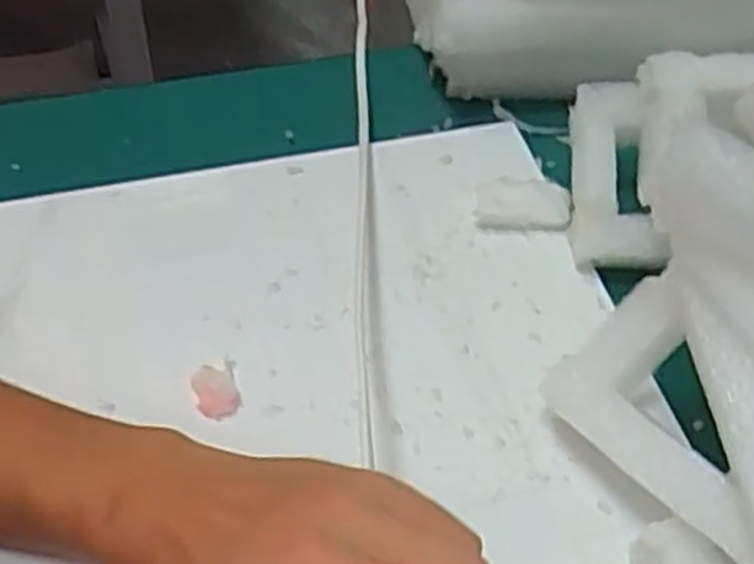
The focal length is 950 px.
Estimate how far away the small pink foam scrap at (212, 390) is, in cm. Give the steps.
Opposite edges: (206, 364), (221, 420)
True size ~ 2.6 cm
Apparent size = sqrt((221 - 206)**2 + (420 - 364)**2) = 58 px
Depth = focal length * true size / apparent size = 950 * 2.6 / 58 = 42.6 cm
